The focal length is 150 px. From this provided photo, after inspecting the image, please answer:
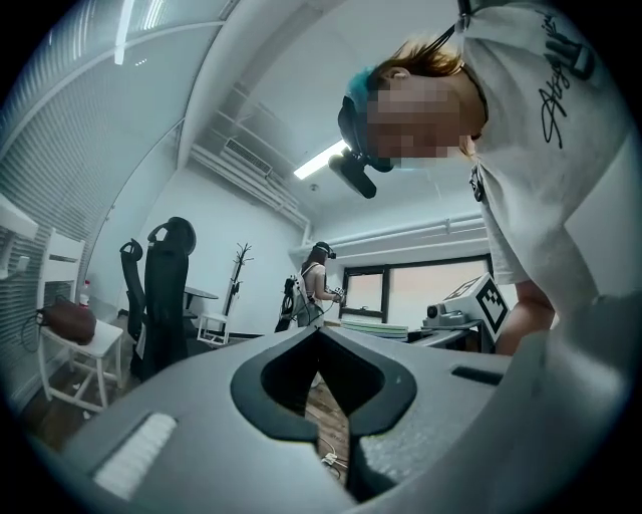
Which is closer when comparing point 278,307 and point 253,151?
point 253,151

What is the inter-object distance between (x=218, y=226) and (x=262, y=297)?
5.298 feet

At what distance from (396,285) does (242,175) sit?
11.218 ft

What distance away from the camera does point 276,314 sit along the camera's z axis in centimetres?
306.9

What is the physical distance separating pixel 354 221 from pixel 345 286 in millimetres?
1425

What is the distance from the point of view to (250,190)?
273.8 centimetres

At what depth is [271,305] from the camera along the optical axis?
3017 millimetres

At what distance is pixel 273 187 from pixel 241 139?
1.148 m

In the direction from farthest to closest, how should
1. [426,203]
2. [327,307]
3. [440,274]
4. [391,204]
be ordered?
[327,307] → [391,204] → [426,203] → [440,274]

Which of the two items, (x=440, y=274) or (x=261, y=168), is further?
(x=261, y=168)

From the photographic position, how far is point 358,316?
2.721m

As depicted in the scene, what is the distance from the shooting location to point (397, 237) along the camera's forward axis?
2038mm

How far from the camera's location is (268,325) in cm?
287.5

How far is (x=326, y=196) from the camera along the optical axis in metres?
3.524

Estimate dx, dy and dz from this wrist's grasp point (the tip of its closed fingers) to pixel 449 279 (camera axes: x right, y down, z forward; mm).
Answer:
(2005, 384, 1797)

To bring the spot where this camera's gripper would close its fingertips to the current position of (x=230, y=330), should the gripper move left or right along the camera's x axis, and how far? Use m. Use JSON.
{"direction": "left", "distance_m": 1.607}

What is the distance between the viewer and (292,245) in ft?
12.360

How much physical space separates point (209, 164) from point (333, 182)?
2439mm

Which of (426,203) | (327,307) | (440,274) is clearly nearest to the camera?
(440,274)

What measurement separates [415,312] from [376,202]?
2235 mm

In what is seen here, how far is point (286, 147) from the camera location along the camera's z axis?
2.455 metres

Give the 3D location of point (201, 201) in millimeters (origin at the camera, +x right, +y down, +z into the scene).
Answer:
(-2111, -894, 2231)

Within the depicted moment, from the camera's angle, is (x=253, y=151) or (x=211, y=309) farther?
(x=253, y=151)

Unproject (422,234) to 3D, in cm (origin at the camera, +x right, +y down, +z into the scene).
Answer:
(139.5, -23.0, 181.9)

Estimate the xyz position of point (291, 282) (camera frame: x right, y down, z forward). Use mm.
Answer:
(-275, 304, 1443)

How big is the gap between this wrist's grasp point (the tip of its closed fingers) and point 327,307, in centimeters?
322.9

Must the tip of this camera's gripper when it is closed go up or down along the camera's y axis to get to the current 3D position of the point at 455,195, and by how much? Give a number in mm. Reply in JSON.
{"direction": "up", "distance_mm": 986}
